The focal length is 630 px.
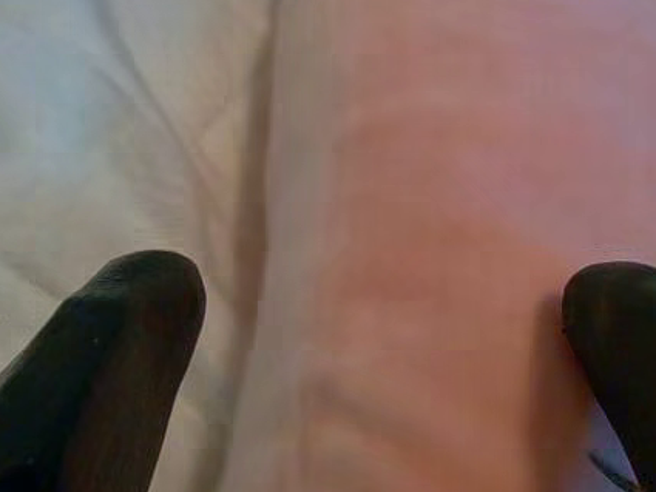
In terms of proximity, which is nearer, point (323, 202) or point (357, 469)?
point (357, 469)

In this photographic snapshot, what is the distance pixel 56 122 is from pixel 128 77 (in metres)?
0.043

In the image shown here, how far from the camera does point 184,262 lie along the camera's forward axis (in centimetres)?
10.5

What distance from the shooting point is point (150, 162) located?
0.249m

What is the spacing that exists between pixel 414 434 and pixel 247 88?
0.776 ft

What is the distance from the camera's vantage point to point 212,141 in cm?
27.0

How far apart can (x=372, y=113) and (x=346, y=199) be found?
0.027 meters

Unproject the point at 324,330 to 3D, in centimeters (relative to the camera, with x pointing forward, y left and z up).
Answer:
(11.8, 0.1, -1.6)

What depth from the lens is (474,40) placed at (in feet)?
0.520

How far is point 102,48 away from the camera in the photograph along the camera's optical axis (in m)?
0.273

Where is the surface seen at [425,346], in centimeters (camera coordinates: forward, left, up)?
(10.7, -1.7, -1.7)

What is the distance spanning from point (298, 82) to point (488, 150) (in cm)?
8.5

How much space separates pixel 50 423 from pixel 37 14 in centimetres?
26.0

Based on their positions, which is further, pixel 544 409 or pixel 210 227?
pixel 210 227

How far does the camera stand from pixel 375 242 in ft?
0.416

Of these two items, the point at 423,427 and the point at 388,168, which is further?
the point at 388,168

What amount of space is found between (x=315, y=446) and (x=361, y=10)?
13.5cm

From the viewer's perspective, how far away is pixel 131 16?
29.3 centimetres

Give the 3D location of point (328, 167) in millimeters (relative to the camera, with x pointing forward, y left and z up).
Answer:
(154, 0, 20)

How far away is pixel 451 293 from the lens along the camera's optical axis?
0.113 m

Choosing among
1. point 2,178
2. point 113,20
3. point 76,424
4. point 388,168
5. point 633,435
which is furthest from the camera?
point 113,20

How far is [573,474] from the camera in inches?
3.75

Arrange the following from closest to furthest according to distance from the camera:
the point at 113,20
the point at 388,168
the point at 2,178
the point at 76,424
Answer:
the point at 76,424, the point at 388,168, the point at 2,178, the point at 113,20
